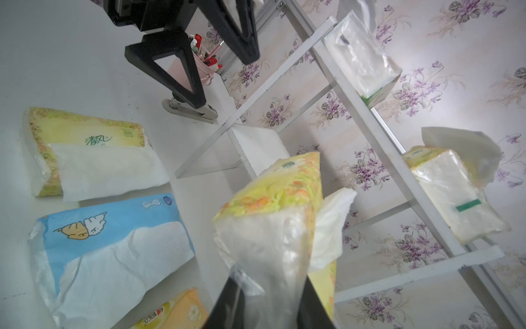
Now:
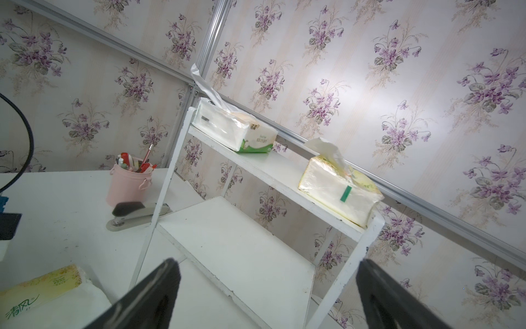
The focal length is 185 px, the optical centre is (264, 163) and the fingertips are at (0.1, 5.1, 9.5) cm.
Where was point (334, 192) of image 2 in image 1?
[452, 196]
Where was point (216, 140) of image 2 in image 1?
[345, 72]
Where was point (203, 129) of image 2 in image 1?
[334, 51]
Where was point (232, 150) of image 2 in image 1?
[358, 94]
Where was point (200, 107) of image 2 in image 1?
[345, 22]
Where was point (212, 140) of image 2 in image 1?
[340, 70]
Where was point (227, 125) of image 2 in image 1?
[371, 61]
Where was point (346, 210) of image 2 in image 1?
[453, 219]
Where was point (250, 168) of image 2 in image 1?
[373, 125]
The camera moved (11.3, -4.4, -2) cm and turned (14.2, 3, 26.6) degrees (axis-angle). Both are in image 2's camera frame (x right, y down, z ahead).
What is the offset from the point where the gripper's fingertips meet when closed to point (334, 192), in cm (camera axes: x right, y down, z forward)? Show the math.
Same point in image 1: (452, 196)
Lens distortion: small
With the camera's turn undone = (452, 196) rotated by (-14.2, -3, -26.6) degrees = (441, 156)
Shift in x = 441 − 334 = 107 px
Pixels from centre = 441 − 264 = 177 px
Depth = (focal length × move right − pixels from centre × move ahead) ÷ shift = (185 × 11.3 − 177 × (-2)) ÷ 107 = (2090.5 − (-354)) ÷ 107 = 2444.5 ÷ 107 = 22.8 cm
Right of the camera ≈ 8.7 cm
Down from the camera ≈ 3.3 cm
Offset = (right, down, depth) − fingertips = (8.7, 3.3, 22.8) − (0.1, 5.1, 9.5) = (8.6, -1.8, 13.3) cm
Is that point where the fingertips would close? no
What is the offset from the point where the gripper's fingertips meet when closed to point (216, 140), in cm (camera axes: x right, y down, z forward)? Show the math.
Same point in image 1: (345, 72)
Lens distortion: small
With the camera's turn undone = (345, 72) rotated by (-14.2, -3, -26.6) degrees = (293, 102)
Shift in x = 293 − 216 = 77 px
Pixels from centre = 293 − 264 = 29 px
Depth = (focal length × move right − pixels from centre × move ahead) ÷ shift = (185 × 11.3 − 29 × (-2)) ÷ 77 = (2090.5 − (-58)) ÷ 77 = 2148.5 ÷ 77 = 27.9 cm
Right of the camera ≈ -7.3 cm
Down from the camera ≈ -3.3 cm
Offset = (right, down, depth) − fingertips = (-7.3, -3.3, 27.9) − (0.1, 5.1, 9.5) = (-7.4, -8.4, 18.4) cm
Is that point where the fingertips would close? no
